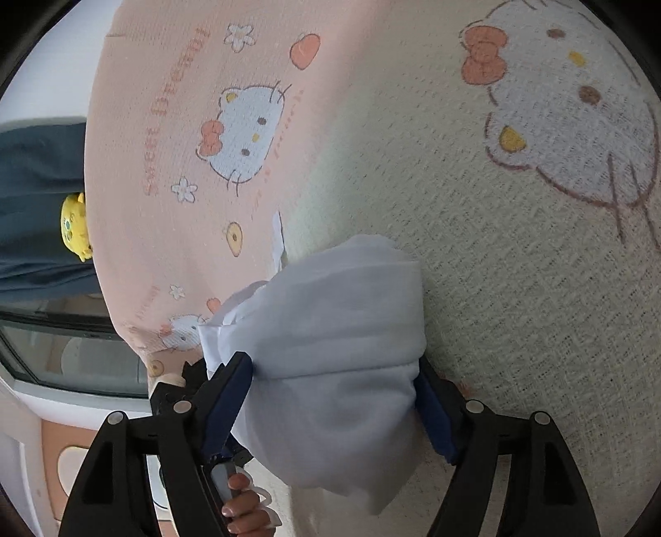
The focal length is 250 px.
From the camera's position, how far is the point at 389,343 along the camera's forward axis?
0.104 meters

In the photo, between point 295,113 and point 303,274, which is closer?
point 303,274

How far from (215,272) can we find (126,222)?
0.257m

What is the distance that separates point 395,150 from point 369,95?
7.4cm

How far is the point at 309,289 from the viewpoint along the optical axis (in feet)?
0.379

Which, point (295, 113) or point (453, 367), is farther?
point (295, 113)

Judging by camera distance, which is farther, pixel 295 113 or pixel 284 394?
pixel 295 113

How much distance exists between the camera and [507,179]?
0.084 meters

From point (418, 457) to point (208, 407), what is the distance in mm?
111

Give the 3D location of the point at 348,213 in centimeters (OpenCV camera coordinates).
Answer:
(1.3, -5.3, 18.4)

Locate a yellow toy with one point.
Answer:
[76,227]

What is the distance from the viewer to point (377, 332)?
10.5cm

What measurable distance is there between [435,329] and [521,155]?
9.3cm

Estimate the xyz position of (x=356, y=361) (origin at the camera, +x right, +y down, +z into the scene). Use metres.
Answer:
(0.011, 0.032, 0.102)

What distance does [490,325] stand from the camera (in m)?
0.092

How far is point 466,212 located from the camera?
10.3cm

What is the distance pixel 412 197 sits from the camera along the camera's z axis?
132mm

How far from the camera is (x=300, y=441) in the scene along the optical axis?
10.3 cm
